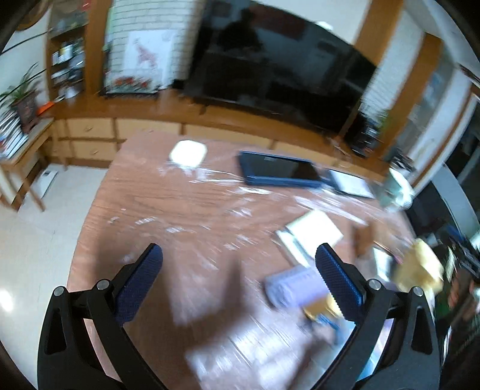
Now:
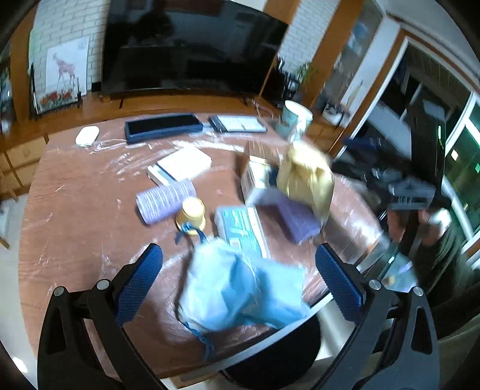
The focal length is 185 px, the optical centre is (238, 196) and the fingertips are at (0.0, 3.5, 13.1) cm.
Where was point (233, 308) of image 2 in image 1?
out of view
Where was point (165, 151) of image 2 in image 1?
[289, 208]
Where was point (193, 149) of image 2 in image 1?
[323, 216]
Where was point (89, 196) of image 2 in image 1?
[194, 249]
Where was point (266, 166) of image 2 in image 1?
[386, 254]
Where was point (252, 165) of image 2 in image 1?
[376, 252]
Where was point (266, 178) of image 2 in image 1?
[388, 269]
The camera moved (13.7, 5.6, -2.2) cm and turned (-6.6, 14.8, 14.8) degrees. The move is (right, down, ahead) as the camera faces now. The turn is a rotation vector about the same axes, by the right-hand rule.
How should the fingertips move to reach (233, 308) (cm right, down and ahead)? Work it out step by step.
In image 1: out of view, so can't triangulate
Depth ≈ 14.7 cm
Right of the camera ≈ -0.4 cm
Down from the camera ≈ 10.3 cm
From the fingertips = (right, down, depth) − fingertips = (-0.4, 10.3, 14.7) − (0.0, 3.5, 13.1) = (-0.4, 6.8, 1.6) cm
Is that point where the fingertips would close? no
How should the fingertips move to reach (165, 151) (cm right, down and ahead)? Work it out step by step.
In image 1: (289, 208)
Lens distortion: too large to triangulate
Depth ≈ 31.0 cm
Right of the camera ≈ -13.3 cm
Down from the camera ≈ -8.1 cm
From the fingertips = (right, down, depth) − fingertips = (-13.3, -8.1, 31.0) − (0.0, 3.5, 13.1) = (-13.3, -11.6, 17.9) cm
Is that point where the fingertips would close? no
